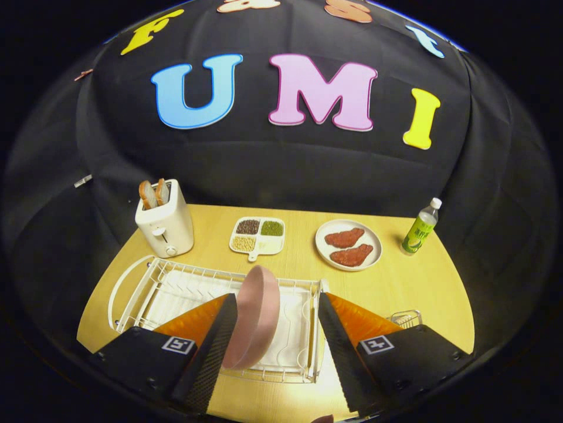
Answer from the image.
- Report the depth value at the spot at [413, 256]. (Unit: centimeters) Just the number.
= 47.7
- distance from camera to the spot at [338, 219] (centimeters)? Just the number.
= 57.4
- Can you tell how far the green bottle at [420, 228] is from the camera (centimeters)? Just the number.
= 42.5
- Depth check: is the spot at [146, 155] in front of the spot at [378, 278] from the camera's point of view?
= no
- Find the depth of the spot at [400, 146]. (Unit: centimeters) Just the number.
= 57.6
- dist the green bottle at [420, 228] to the spot at [146, 155] (centimeters)? Just the number.
= 94.5
- I'd like the distance from the camera to the spot at [265, 228]. (Unit: centimeters) Just the number.
= 55.7
- What's the z-distance of the spot at [392, 190] from the camera (centimeters)? Just the number.
= 69.9
